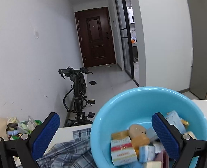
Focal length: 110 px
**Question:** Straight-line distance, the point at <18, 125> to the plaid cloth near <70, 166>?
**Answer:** Looks like 23.2 cm.

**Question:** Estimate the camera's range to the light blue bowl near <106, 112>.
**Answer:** It's 28.1 cm away.

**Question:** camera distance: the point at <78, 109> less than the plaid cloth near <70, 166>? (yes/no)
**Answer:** no

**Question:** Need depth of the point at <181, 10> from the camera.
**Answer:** It's about 108.8 cm away.

